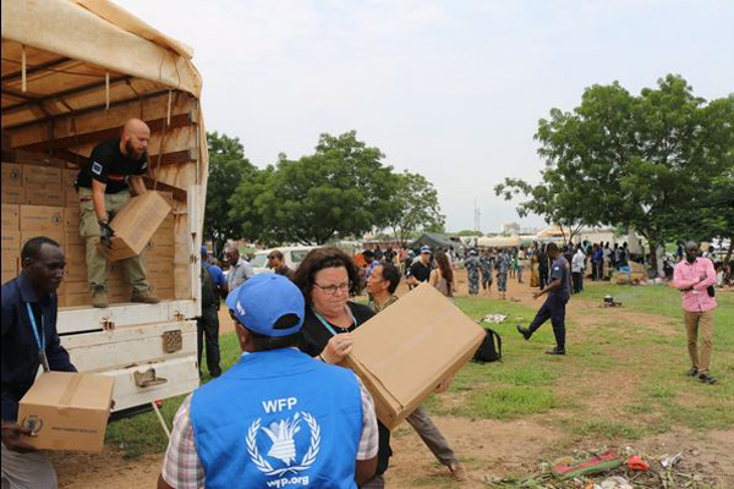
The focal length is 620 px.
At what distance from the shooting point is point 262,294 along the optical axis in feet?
5.59

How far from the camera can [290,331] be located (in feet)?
5.60

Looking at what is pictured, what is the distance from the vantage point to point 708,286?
711 cm

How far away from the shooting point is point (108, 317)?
4156 millimetres

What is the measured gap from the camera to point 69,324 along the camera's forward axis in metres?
3.92

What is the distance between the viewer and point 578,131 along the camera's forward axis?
85.8 feet

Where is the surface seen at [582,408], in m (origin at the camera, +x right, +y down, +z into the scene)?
(2.20, 1.68, 6.38)

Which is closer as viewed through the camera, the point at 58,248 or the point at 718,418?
the point at 58,248

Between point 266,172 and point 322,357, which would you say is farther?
point 266,172

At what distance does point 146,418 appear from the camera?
6.12m

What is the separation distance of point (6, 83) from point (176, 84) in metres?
1.20

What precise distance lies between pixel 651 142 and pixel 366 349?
2639cm

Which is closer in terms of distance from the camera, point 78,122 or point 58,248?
point 58,248

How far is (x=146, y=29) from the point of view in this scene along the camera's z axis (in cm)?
392

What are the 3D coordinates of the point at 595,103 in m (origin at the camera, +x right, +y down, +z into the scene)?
(9.56, -5.92, 26.19)

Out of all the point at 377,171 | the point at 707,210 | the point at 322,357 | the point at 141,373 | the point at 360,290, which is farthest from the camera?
the point at 377,171

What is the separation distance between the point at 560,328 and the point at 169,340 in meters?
6.48

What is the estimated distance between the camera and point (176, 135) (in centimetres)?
493

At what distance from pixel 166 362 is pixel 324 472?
3.21m

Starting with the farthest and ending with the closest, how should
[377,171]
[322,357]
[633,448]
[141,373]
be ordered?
[377,171] → [633,448] → [141,373] → [322,357]

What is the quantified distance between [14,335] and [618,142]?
26.8 meters

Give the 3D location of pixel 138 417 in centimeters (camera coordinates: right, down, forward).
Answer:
(-225, 171, 616)

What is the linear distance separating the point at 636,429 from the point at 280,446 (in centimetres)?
498
